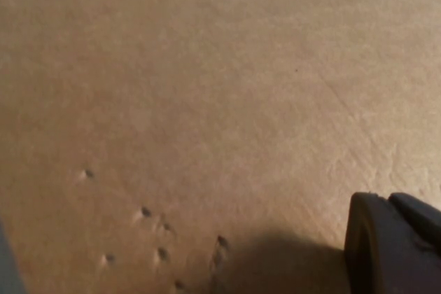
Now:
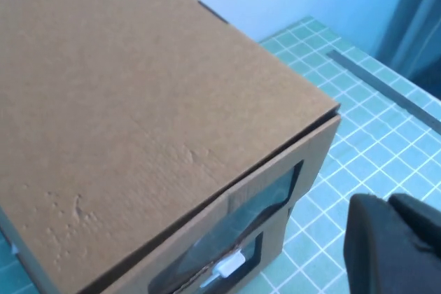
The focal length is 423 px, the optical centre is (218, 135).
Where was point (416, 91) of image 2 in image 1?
out of view
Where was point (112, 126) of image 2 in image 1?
[286, 78]
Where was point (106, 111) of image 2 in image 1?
[273, 42]
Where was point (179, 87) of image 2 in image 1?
[402, 40]
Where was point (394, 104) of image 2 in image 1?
out of view
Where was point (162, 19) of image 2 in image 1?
out of view
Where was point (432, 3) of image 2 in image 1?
out of view
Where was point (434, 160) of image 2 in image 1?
out of view
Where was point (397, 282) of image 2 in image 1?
on the gripper
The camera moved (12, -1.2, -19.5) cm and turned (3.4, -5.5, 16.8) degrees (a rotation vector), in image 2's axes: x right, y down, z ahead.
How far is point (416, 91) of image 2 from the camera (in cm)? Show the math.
Match in image 1: out of view, so can't triangulate
Estimated depth: about 81.9 cm
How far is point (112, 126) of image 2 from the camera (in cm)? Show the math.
Match in image 1: (286, 78)
Lens distortion: small
With the camera's turn undone = (286, 78) rotated by (-3.4, 5.5, -16.8) degrees = (311, 79)
Parallax in x = 311 - 112 = 199 px
Pixels from centre = 311 - 218 = 93 px
Depth = (focal length * move right - pixels from centre * move ahead) / parallax = (423 * 12 - 93 * (-19.5)) / 199 = (5076 - (-1813.5)) / 199 = 6889.5 / 199 = 34.6 cm
